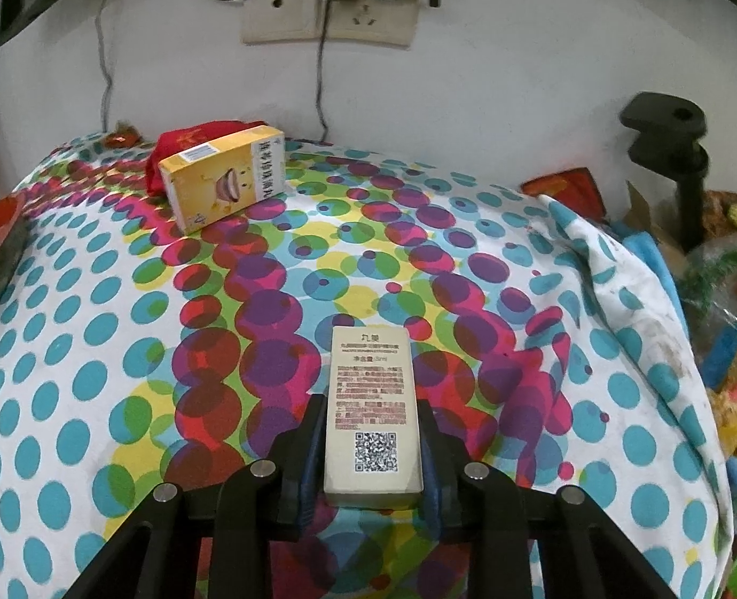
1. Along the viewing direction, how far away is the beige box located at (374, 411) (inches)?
About 3.9 inches
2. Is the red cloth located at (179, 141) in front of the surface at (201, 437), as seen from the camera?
No
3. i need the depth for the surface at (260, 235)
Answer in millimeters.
About 201 millimeters
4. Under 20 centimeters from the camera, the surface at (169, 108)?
No
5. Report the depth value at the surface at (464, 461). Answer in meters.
About 0.081 meters
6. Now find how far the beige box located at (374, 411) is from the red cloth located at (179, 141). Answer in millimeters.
About 243 millimeters
